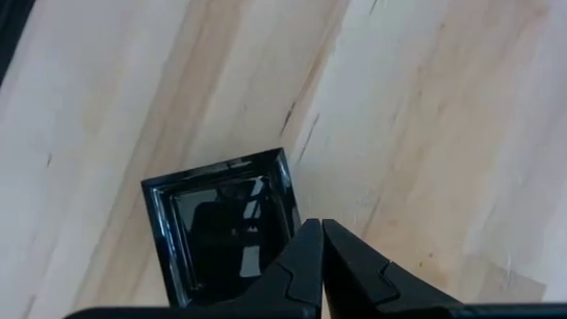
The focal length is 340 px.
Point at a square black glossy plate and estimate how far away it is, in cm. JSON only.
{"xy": [222, 209], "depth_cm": 15.0}
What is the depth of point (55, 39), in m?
0.160
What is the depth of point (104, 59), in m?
0.160
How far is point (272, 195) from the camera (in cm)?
14.8
